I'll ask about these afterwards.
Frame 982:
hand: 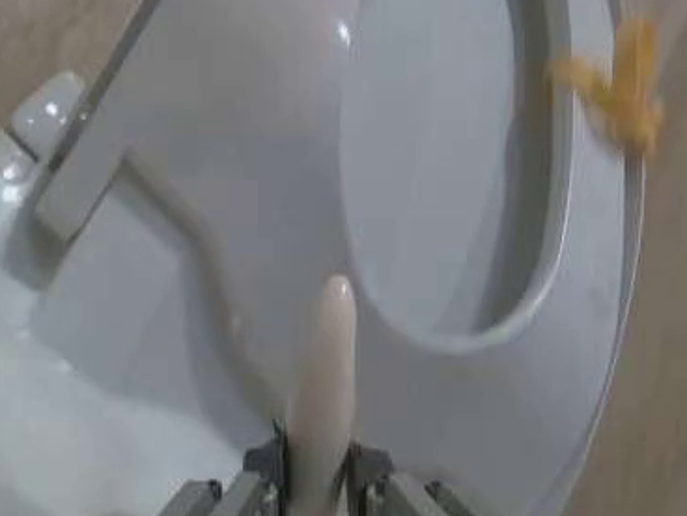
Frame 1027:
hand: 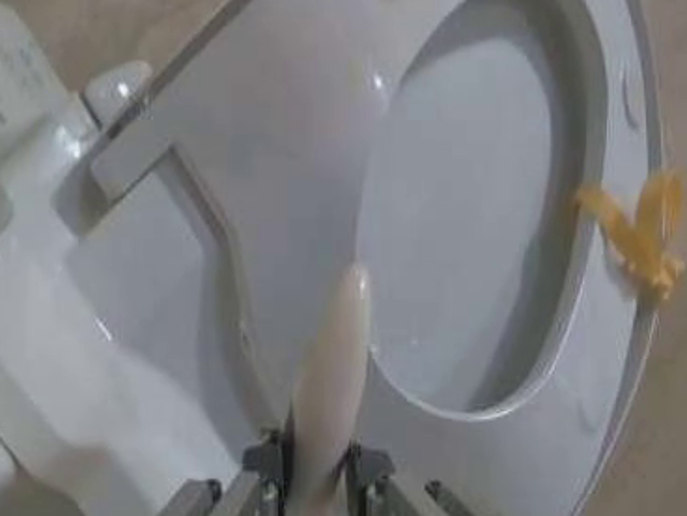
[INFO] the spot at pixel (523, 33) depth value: 0.461 metres.
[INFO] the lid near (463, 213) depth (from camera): 0.448 metres.
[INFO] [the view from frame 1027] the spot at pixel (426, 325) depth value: 0.441 metres.
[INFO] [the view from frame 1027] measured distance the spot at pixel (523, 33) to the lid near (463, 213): 0.111 metres.
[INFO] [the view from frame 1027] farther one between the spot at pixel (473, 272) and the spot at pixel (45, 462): The spot at pixel (473, 272).
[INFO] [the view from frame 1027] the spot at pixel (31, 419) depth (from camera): 0.297 metres.
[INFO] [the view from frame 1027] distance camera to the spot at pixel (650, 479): 0.739 metres.
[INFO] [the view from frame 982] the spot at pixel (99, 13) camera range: 0.537 metres.
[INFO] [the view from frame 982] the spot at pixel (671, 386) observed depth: 0.691 metres.
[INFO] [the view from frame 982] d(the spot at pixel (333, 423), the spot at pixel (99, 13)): 0.466 metres.
